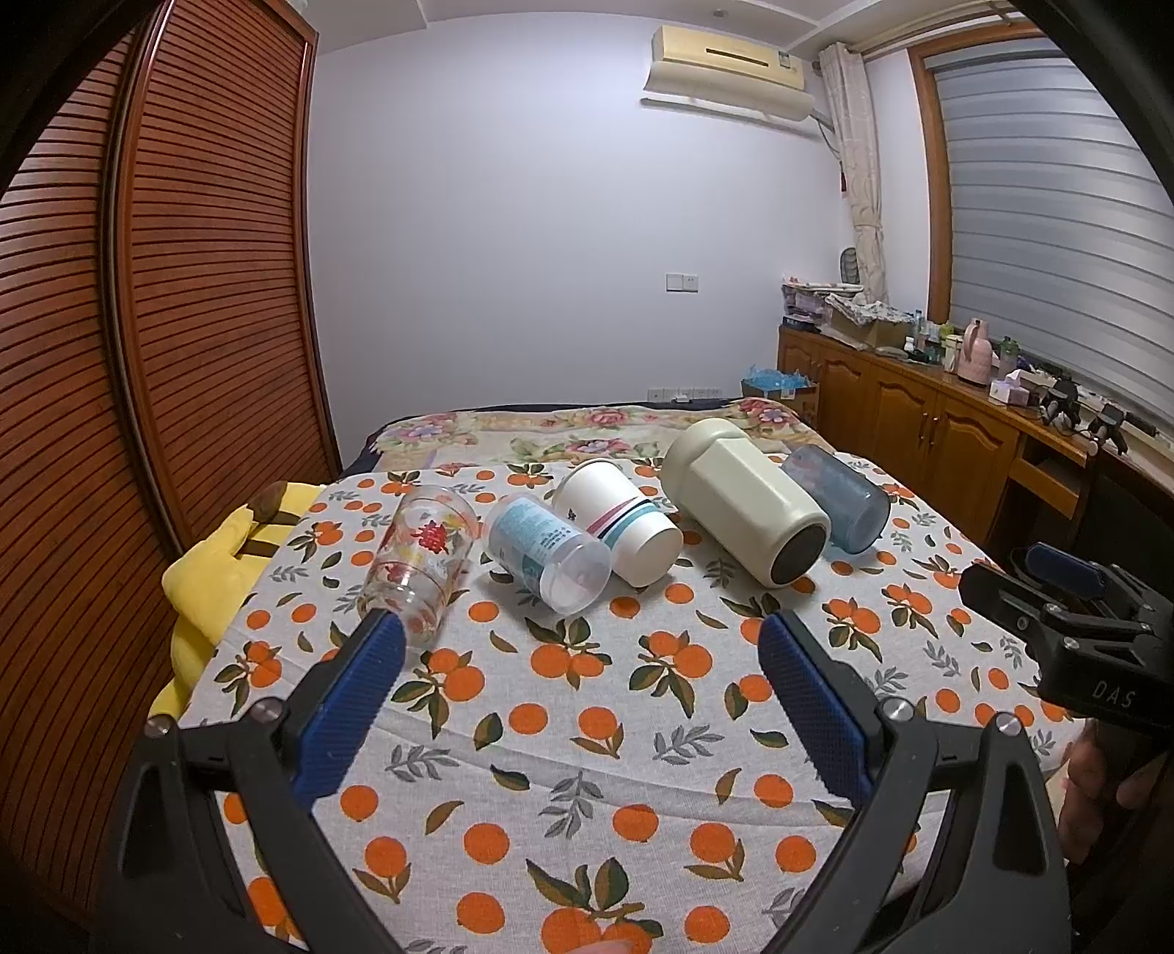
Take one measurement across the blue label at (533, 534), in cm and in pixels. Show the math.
Actual span ≈ 4.5 cm
Opposite edges: (511, 567), (549, 512)
Span in the image = √((549 - 511)² + (567 - 512)²) = 67 px
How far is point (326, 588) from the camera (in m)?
0.306
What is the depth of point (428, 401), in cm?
218.7
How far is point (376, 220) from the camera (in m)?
1.718
